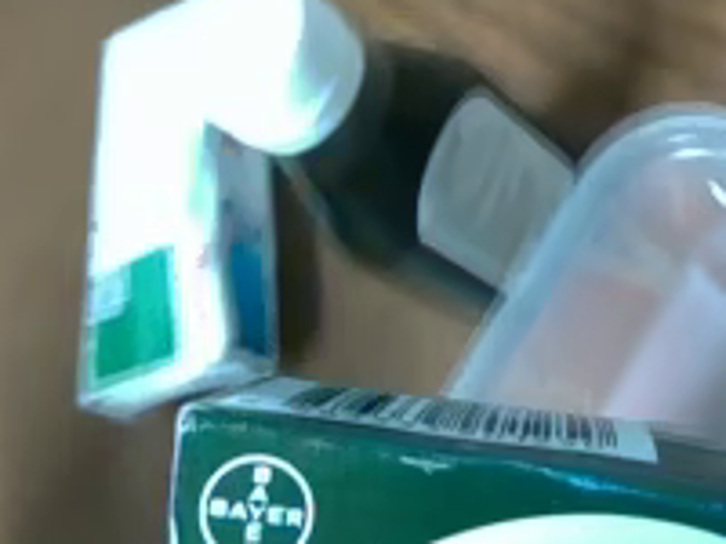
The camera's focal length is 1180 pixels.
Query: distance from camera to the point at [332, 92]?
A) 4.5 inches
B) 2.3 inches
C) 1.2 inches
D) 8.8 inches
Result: D) 8.8 inches
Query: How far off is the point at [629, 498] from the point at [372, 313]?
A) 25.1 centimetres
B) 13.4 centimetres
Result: A) 25.1 centimetres
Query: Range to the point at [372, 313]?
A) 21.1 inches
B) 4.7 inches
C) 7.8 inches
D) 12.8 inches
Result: D) 12.8 inches
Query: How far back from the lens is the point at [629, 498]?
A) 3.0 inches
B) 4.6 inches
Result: A) 3.0 inches
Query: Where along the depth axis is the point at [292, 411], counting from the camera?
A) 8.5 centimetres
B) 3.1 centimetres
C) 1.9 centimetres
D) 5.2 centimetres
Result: A) 8.5 centimetres
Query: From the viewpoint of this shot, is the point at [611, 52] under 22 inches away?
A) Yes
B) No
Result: A) Yes
